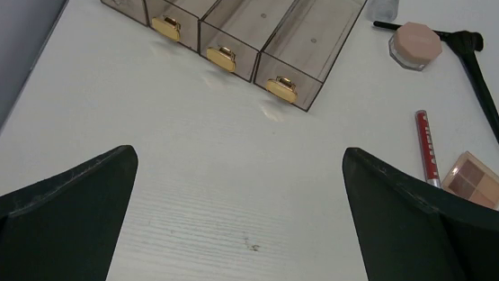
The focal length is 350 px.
How far should I advance the hand so its fingertips are level with the square palette seen at (470, 179) (centimetres)? Round it. Don't use digits. Answer: Twelve centimetres
what's the side-to-side gap from the fingers to the square palette seen at (470, 179)
In centimetres, please. Round it. Don't use digits. Answer: Right: twenty-six centimetres
